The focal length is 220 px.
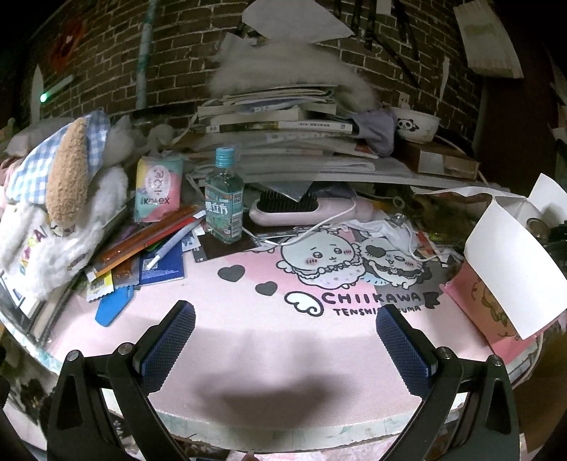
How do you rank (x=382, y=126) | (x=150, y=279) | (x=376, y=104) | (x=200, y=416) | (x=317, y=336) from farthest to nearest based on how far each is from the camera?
(x=376, y=104) → (x=382, y=126) → (x=150, y=279) → (x=317, y=336) → (x=200, y=416)

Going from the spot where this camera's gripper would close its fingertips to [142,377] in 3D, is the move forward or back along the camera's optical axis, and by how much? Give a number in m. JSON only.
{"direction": "back", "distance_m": 0.077}

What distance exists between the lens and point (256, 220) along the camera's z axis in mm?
289

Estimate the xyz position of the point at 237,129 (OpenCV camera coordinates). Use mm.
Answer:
(-81, -197, 339)

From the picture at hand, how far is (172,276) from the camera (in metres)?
0.209

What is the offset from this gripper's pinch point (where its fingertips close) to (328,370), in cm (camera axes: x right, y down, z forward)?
(3.6, 6.8, 2.0)

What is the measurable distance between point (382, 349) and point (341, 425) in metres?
0.080

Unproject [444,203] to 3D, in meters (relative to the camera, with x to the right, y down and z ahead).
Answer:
(0.350, -0.084, 0.374)

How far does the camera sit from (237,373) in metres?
0.142

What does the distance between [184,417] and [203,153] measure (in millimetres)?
363

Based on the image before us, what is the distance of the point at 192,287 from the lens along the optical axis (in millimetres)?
206

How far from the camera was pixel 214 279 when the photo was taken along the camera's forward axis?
21.8 cm

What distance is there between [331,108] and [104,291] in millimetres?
446

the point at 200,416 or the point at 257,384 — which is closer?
the point at 200,416

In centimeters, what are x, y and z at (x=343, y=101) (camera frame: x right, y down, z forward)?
(13.1, -30.4, 39.1)

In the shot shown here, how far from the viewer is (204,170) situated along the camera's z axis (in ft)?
1.037

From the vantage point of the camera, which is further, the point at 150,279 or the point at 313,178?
the point at 313,178

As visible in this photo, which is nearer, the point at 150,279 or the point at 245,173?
the point at 150,279

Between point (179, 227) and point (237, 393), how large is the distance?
0.208m

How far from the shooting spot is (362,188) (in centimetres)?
39.2

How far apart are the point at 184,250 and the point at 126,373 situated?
207 mm

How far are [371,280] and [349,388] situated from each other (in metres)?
0.133

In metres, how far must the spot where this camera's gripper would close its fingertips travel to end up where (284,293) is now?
0.085

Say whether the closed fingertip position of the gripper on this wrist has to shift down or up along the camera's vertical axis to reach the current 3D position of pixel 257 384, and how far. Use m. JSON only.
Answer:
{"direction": "down", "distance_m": 0.072}

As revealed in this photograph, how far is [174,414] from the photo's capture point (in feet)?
0.344

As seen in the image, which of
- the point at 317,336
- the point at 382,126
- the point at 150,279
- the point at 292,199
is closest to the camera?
the point at 317,336

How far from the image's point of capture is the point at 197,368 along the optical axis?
0.460ft
